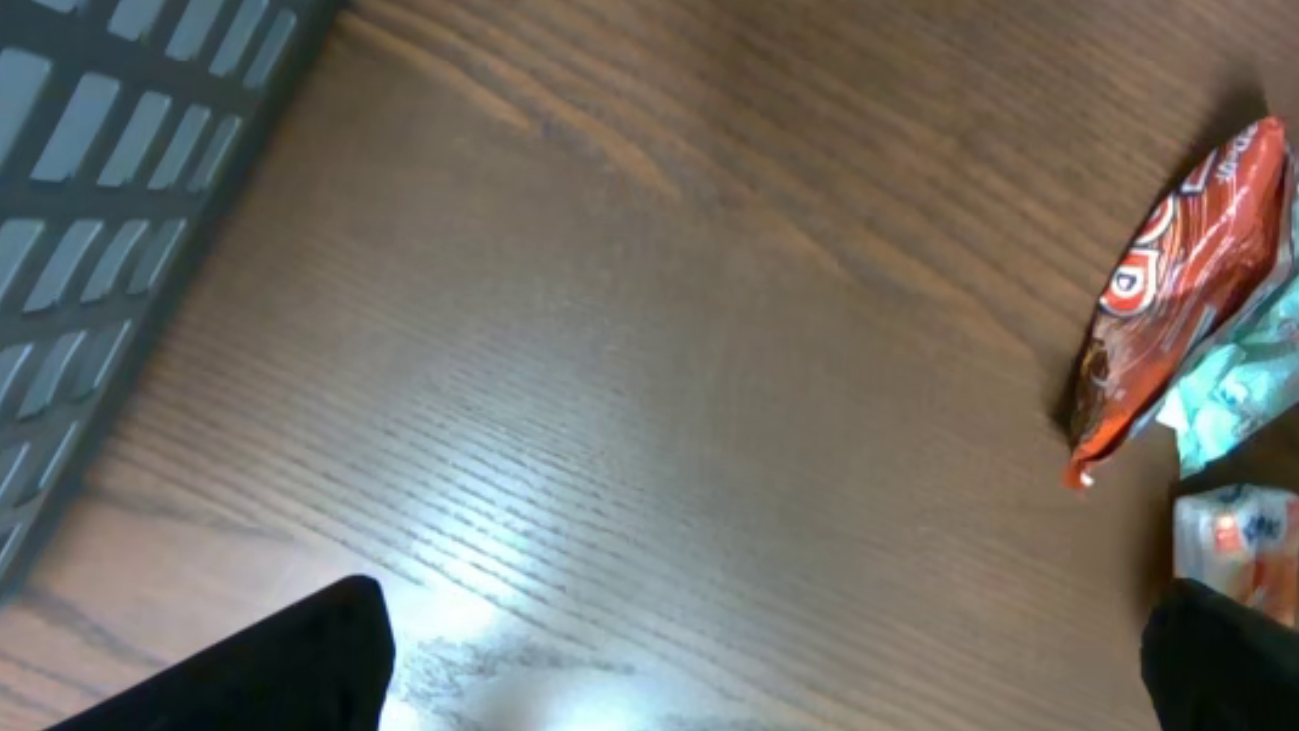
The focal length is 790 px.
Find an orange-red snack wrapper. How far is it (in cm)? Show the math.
Pixel: (1205, 261)
Endpoints: (1124, 255), (1212, 338)
Size in pixels = sqrt((1212 - 1124)^2 + (338 - 255)^2) = 121 px
Real size: about 4.8 cm
Distance = focal length * real size / size in pixels = 790 * 4.8 / 121 = 31.3 cm
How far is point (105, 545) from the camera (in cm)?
29.7
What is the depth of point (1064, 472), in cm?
34.1
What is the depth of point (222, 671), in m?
0.068
